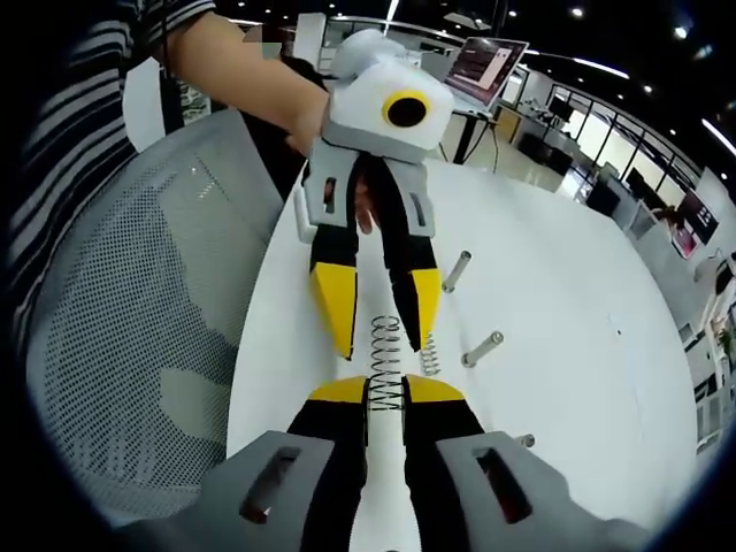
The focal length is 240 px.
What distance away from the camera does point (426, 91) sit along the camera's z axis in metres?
0.103

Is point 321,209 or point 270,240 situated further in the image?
point 270,240

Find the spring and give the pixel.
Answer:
[386, 366]

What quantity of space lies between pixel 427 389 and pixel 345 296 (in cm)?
5.9

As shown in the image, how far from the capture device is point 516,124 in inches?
140.32

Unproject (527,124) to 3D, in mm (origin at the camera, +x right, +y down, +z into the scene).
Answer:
(2927, -2921, 3450)

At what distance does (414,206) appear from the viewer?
5.91 inches

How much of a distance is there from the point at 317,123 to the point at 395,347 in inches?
8.29

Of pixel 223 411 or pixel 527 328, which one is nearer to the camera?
pixel 223 411

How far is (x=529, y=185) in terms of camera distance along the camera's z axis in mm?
594

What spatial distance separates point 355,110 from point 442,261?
9.22 inches

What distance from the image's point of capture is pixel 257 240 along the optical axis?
0.289 m

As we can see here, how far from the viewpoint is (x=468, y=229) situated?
37.4 centimetres

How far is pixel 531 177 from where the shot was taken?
296.5cm

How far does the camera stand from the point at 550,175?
3387mm

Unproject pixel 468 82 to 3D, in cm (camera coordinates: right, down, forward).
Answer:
(26.7, -56.5, 51.7)

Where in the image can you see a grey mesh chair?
[138,334]

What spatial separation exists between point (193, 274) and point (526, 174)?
13.131 feet

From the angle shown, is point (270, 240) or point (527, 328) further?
point (270, 240)
